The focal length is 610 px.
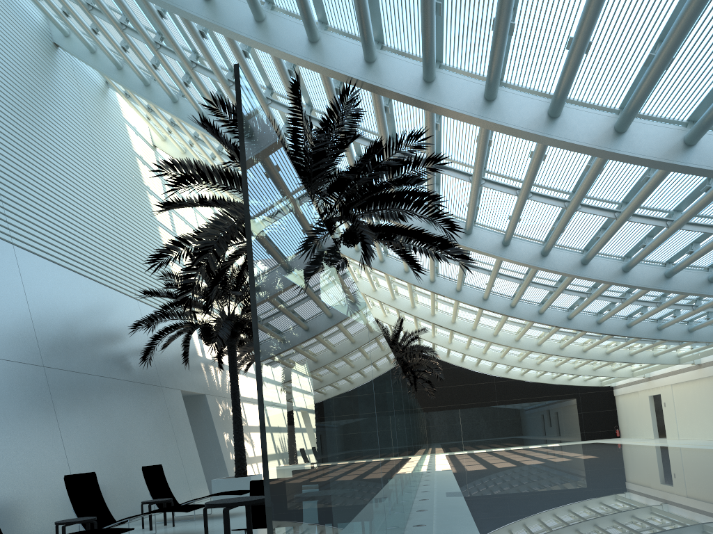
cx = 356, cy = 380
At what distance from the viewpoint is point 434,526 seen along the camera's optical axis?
8.61 metres

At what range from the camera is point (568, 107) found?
8.77 meters

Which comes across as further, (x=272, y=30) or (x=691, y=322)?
(x=691, y=322)

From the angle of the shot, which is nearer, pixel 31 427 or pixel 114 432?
pixel 31 427

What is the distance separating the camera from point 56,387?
38.4 feet

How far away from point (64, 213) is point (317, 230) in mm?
13078

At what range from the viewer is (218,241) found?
9.11m

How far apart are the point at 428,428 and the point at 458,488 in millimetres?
23745

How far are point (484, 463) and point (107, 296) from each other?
1515 cm

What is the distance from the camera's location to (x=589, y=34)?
694 centimetres

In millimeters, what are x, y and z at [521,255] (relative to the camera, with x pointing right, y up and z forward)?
(4009, 3017, 14715)

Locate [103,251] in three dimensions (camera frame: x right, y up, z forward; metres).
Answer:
(-6.57, 3.34, 15.75)

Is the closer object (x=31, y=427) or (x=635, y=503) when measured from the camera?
(x=635, y=503)

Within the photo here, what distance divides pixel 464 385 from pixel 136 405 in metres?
27.4

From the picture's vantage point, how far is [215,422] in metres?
19.7

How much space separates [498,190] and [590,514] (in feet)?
21.6

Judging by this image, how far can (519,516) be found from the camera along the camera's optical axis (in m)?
9.01

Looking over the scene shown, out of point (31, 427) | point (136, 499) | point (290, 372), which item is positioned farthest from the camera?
point (136, 499)

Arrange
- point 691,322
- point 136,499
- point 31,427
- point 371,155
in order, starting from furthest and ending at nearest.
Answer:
point 691,322
point 136,499
point 31,427
point 371,155

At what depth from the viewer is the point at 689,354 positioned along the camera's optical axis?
1006 inches

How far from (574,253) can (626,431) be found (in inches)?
995

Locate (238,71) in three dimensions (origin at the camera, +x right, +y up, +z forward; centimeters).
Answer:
(-41, 108, 213)

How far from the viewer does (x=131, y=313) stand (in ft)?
53.0
